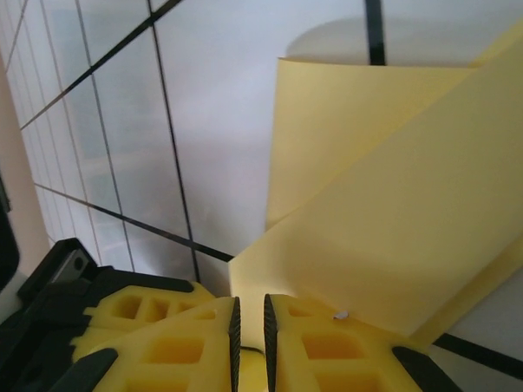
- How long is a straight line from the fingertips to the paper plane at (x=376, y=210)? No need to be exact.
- Distance is 2 inches.
